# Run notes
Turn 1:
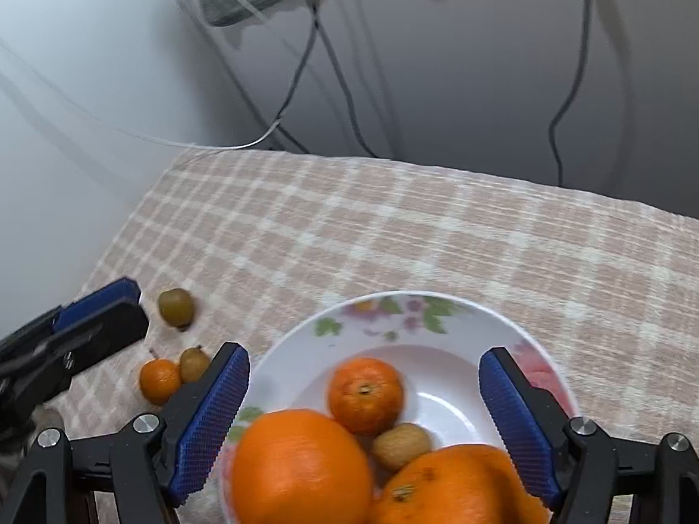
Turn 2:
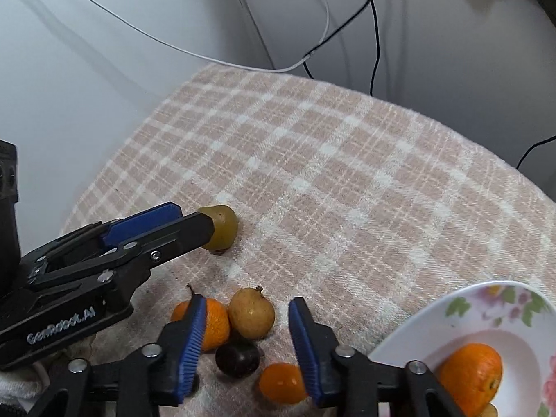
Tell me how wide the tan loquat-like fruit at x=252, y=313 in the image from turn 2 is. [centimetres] 2.6
